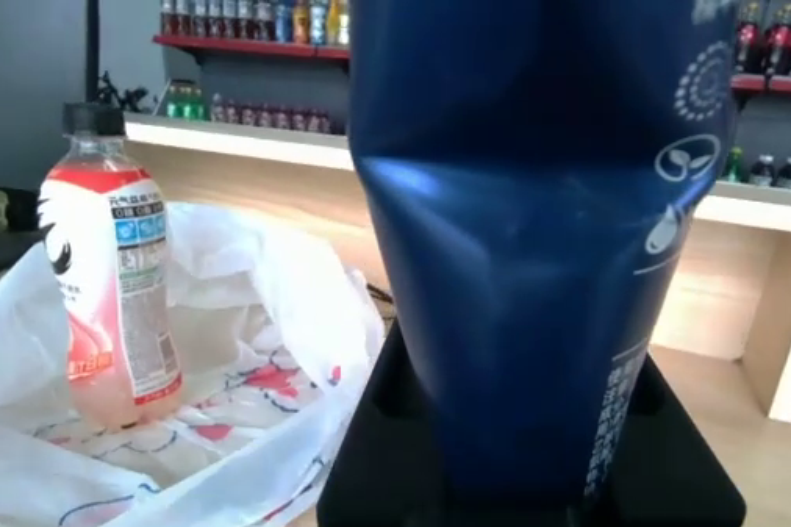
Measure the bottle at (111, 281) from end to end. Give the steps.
True span ≈ 21.4 cm
Opposite edges: (84, 103), (134, 426)
Span in the image = √((134 − 84)² + (426 − 103)²) = 327 px
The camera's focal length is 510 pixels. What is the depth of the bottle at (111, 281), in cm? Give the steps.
Depth = focal length × true span ÷ span in the image = 510 × 21.4 ÷ 327 = 33.4 cm
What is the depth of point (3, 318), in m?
0.338
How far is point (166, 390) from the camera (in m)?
0.364
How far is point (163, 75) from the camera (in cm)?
214.6
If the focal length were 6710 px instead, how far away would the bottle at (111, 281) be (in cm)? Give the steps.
Depth = focal length × true span ÷ span in the image = 6710 × 21.4 ÷ 327 = 439.1 cm
